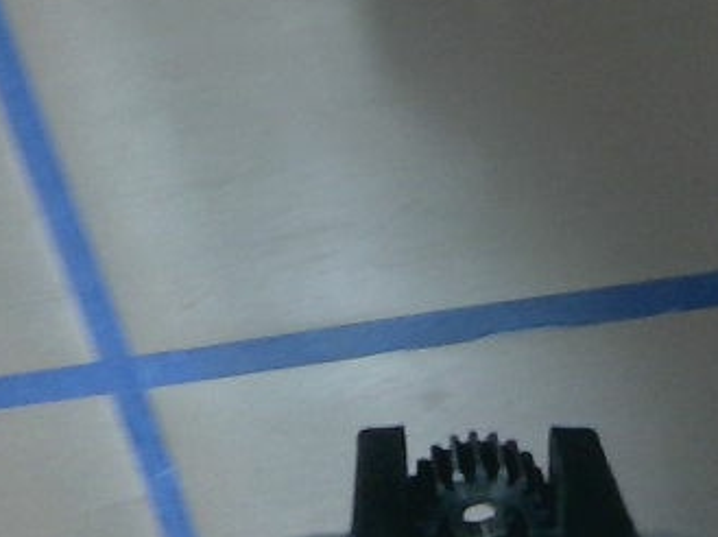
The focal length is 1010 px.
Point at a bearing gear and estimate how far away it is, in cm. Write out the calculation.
Location: (483, 500)
Edge pixels: (417, 519), (550, 510)
Size in the image = √((550 - 417)² + (519 - 510)²) = 133 px
Real size ≈ 1.8 cm
Depth = focal length · real size / size in the image = 1010 · 1.8 / 133 = 13.7 cm
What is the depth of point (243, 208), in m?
0.255
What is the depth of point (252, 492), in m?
0.282
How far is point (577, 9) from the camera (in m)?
0.235
